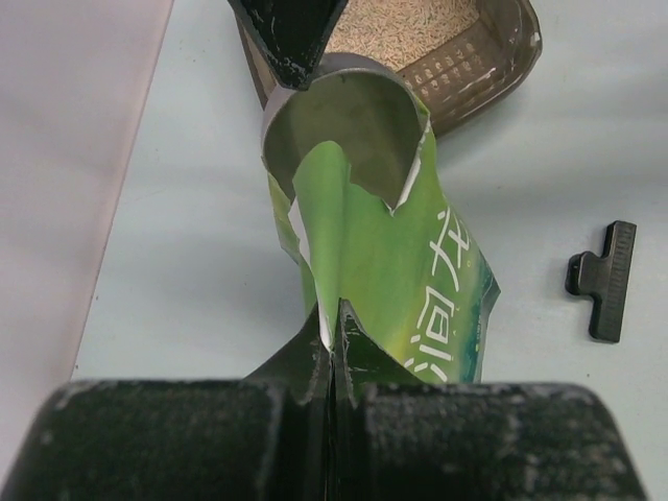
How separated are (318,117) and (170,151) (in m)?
0.43

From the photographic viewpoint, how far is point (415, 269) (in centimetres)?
18.1

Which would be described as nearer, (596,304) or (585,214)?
(596,304)

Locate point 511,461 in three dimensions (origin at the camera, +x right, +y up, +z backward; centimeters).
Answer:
(1.3, -1.6, -3.1)

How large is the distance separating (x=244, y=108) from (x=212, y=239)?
17.5 centimetres

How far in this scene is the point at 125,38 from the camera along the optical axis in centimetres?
56.1

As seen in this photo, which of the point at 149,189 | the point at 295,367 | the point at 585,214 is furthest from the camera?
the point at 149,189

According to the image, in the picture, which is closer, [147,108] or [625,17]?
[625,17]

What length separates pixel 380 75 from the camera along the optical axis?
0.580 feet

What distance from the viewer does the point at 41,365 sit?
50.5 cm

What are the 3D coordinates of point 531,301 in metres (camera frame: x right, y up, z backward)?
(0.171, -0.042, -0.358)

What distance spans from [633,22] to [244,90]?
0.42 meters

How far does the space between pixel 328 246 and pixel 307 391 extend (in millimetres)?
59

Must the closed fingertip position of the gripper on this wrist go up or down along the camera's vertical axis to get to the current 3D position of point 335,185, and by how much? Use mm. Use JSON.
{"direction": "up", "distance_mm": 41}

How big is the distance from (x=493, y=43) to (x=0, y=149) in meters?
0.51

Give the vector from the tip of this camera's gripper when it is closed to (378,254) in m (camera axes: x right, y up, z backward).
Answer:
(0.017, 0.018, -0.006)

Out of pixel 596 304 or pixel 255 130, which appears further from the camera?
pixel 255 130

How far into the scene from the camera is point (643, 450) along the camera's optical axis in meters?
0.31

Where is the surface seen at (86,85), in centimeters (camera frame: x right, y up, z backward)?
(-32.2, 21.6, -51.8)

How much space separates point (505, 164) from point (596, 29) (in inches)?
6.11

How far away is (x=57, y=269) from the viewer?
1.675 ft

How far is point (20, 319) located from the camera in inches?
18.78

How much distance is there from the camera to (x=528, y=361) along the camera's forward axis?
1.145 feet

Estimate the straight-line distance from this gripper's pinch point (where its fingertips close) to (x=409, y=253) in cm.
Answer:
4.7

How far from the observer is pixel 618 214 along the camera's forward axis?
0.35m

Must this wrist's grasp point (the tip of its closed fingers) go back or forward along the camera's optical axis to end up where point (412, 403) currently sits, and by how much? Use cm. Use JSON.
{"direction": "back", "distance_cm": 11.6}

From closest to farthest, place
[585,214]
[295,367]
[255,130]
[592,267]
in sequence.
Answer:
[295,367]
[592,267]
[585,214]
[255,130]
